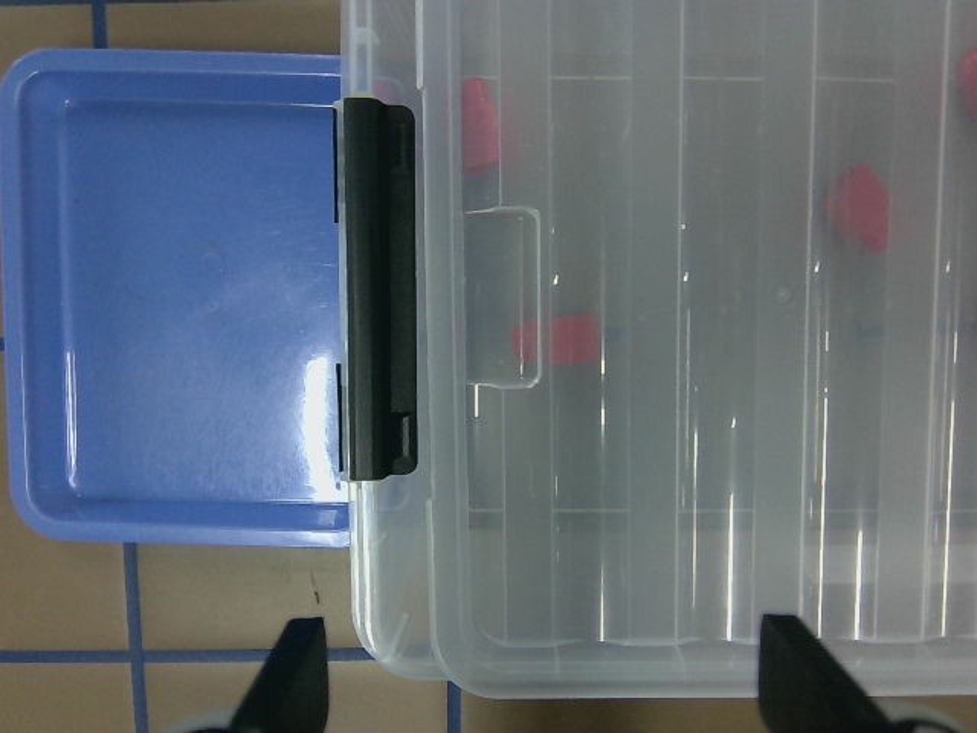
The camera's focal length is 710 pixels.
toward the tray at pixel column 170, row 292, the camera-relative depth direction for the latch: farther
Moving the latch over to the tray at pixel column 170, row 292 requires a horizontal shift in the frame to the left.
